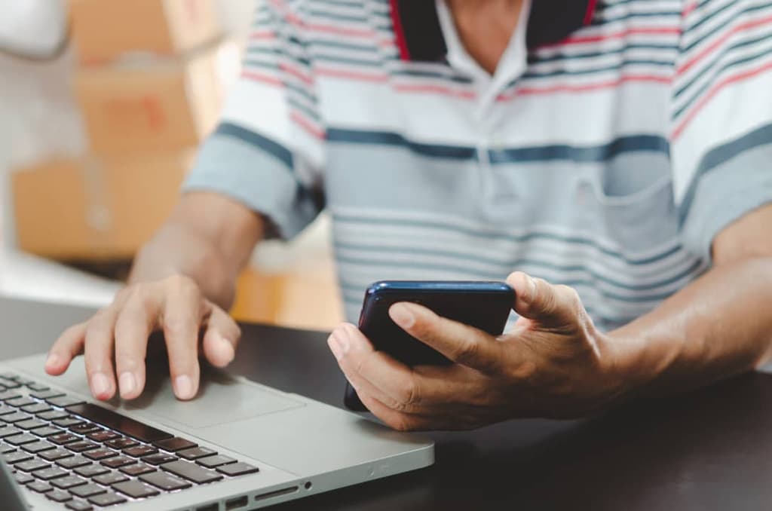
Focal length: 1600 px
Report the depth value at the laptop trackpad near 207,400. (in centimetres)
Roughly 99 centimetres from the viewpoint.
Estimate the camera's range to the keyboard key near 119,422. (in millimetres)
944 millimetres, roughly.
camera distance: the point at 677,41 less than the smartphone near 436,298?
no
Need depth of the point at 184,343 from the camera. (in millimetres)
Maybe 1038 millimetres.
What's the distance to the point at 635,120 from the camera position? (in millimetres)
Somewhere near 1360 millimetres.
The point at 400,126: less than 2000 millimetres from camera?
yes
